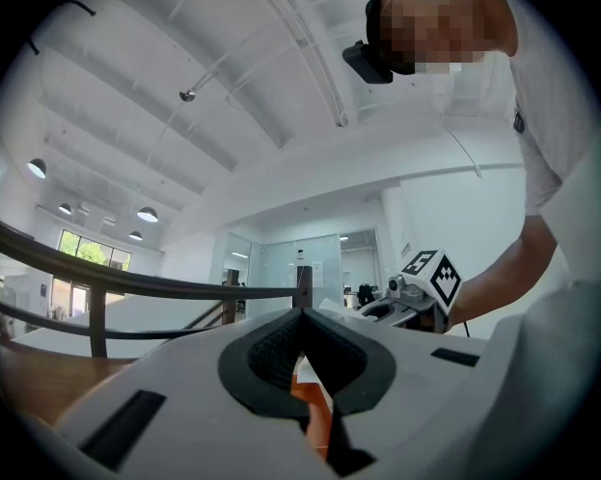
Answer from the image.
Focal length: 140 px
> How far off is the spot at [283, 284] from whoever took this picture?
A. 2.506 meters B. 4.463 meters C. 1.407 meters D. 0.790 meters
B.
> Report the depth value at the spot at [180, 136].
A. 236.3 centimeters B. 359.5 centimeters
A.
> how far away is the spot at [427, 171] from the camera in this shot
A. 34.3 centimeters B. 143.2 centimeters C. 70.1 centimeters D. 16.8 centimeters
B.
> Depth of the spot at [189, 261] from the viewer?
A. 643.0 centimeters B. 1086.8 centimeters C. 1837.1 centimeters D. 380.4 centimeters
D.
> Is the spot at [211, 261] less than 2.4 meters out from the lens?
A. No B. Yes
A.
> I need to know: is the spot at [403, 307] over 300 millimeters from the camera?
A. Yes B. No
B.
